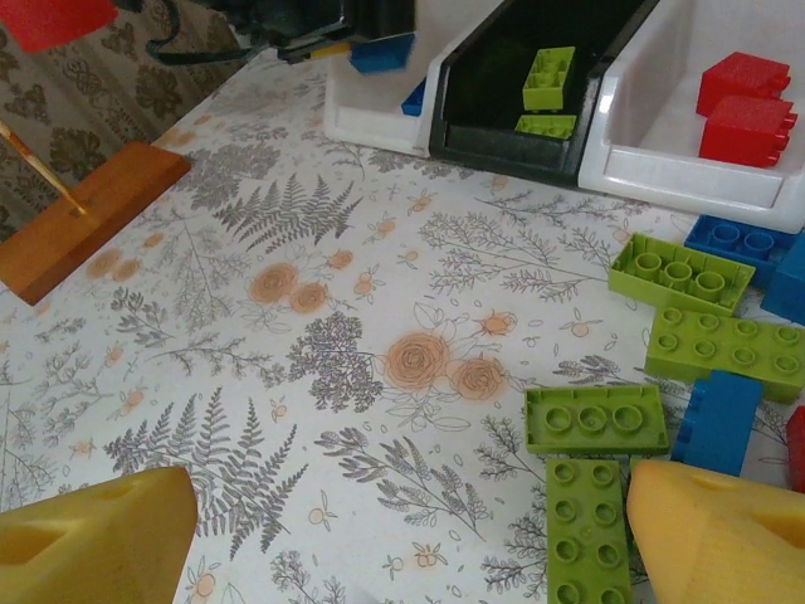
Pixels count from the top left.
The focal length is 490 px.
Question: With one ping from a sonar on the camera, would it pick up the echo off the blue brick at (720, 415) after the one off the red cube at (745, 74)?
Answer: no

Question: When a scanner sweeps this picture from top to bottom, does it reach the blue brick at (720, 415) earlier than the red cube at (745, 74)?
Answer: no

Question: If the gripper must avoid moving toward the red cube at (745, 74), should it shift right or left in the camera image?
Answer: left

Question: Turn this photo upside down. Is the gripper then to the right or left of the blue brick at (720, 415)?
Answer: right

